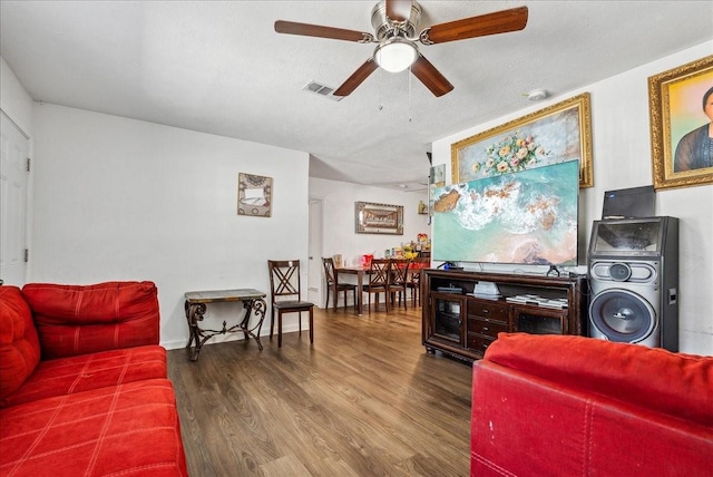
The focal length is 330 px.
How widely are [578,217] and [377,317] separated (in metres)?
3.38

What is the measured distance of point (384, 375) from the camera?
288 cm

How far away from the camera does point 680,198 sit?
2.24 m

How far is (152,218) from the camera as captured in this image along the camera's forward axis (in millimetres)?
3559

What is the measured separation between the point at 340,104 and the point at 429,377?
8.39ft

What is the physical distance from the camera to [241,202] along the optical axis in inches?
161

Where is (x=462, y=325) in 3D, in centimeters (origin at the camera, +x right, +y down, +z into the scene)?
(100, 83, 314)

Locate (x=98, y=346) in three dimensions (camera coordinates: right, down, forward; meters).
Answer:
(-1.54, 0.64, 1.99)

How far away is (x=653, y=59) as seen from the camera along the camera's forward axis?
2.35 meters

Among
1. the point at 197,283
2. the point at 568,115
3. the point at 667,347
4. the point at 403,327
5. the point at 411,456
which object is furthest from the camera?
the point at 403,327

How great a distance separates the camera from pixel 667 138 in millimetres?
2283

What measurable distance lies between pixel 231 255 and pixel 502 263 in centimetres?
303

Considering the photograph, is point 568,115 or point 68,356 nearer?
point 68,356

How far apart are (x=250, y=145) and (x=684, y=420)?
430 cm

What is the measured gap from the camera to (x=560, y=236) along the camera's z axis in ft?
8.73

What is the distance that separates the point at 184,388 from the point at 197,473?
3.69 feet

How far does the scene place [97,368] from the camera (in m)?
1.71

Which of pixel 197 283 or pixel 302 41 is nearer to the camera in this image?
pixel 302 41

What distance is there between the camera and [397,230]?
7.12m

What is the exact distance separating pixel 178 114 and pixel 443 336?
3.47m

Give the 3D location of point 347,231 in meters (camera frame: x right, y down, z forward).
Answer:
(-0.18, -0.14, 6.47)

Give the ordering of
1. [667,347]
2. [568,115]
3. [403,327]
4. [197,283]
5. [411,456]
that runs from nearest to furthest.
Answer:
[411,456], [667,347], [568,115], [197,283], [403,327]

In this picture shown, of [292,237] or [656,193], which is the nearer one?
[656,193]
